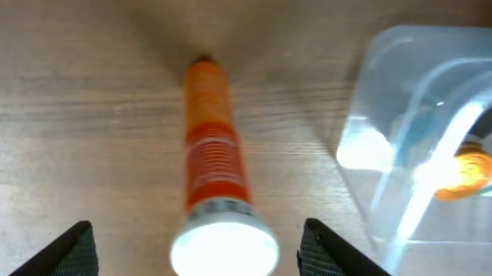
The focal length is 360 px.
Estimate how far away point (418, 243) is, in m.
0.23
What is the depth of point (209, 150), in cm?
15.0
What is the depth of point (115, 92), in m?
0.24
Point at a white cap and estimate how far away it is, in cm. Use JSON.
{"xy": [224, 247], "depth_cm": 11.6}
